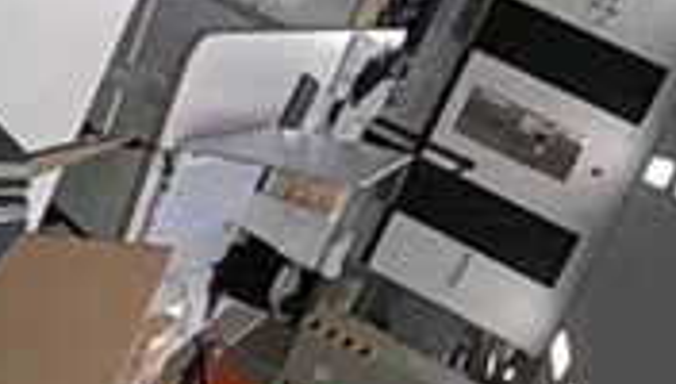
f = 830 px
* **pixel (x=297, y=13) camera distance (meters):** 3.6
* **camera depth of pixel (x=213, y=243) (meters):** 1.3
* **pixel (x=458, y=289) depth from viewpoint (meters):** 10.6
* **pixel (x=435, y=278)-pixel (x=236, y=86) closer to camera:** pixel (x=236, y=86)
